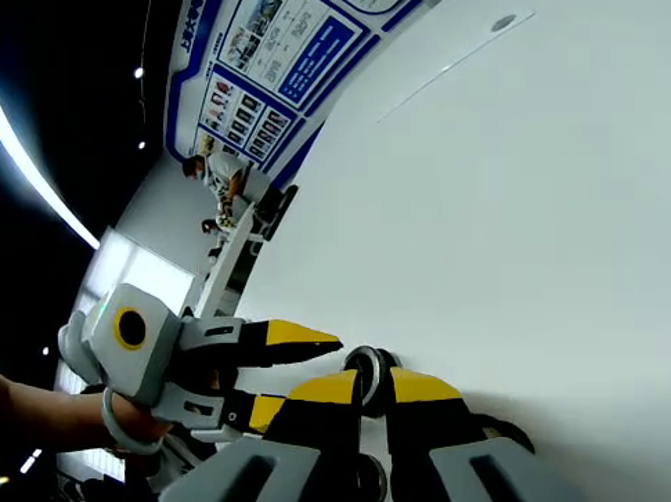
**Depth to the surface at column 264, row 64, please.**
It's roughly 87.1 inches from the lens.

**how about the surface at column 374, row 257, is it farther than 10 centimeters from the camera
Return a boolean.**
true

